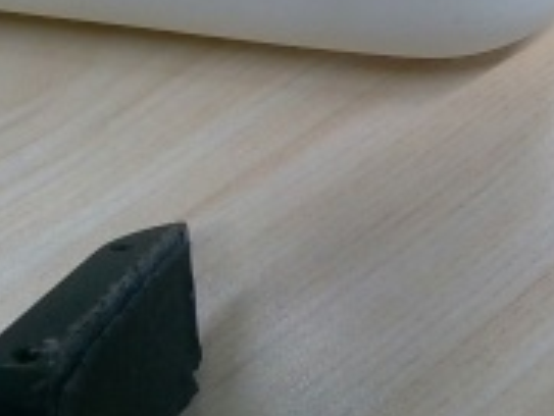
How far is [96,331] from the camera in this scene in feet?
0.238

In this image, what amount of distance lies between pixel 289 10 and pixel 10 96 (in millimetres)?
61

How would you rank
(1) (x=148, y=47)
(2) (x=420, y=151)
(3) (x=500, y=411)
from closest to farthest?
(3) (x=500, y=411) → (2) (x=420, y=151) → (1) (x=148, y=47)

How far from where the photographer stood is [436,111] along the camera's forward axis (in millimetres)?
128

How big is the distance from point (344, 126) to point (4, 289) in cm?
6.7

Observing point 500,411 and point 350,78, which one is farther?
point 350,78

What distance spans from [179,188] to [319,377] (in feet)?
0.149

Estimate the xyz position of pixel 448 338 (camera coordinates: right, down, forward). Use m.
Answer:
(0.029, 0.022, 0.107)

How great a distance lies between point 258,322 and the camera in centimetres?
11.5

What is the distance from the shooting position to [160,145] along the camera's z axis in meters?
0.135

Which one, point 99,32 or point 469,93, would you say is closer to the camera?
point 469,93

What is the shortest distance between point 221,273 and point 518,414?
0.056 m

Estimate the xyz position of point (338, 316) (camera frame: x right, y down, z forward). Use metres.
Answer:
(0.011, 0.018, 0.112)

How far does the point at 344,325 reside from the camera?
112 millimetres

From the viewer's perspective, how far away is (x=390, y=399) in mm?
105

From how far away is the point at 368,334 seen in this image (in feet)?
0.361

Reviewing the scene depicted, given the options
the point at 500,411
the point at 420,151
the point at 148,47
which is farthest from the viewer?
the point at 148,47

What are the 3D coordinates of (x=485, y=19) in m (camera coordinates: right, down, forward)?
(0.038, -0.035, 0.118)

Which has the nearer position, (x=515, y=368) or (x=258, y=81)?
(x=515, y=368)

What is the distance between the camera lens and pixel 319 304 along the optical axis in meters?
0.114

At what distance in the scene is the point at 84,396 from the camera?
0.227 feet

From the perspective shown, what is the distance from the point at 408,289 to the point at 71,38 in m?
0.091

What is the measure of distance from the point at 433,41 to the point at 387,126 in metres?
0.018
